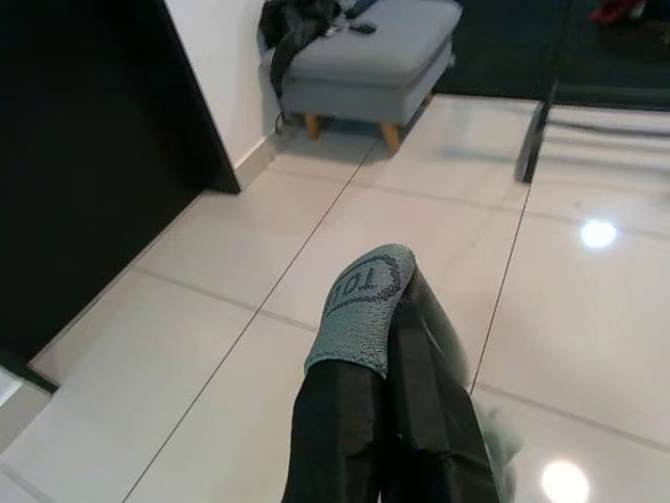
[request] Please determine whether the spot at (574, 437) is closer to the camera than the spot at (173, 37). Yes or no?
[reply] Yes.
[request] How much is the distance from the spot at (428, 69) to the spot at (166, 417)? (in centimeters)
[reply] Approximately 120.4 centimeters.
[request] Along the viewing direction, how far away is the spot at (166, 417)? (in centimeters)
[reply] Approximately 89.9 centimeters.
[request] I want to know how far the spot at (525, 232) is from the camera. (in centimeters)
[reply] Approximately 110.9 centimeters.
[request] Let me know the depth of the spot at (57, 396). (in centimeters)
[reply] Approximately 97.3 centimeters.
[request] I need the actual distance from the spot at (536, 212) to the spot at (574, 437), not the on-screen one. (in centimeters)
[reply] Approximately 59.9 centimeters.
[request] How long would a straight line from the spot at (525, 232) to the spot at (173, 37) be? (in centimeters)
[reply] Approximately 102.2 centimeters.
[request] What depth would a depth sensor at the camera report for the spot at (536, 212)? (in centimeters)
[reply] Approximately 115.4 centimeters.
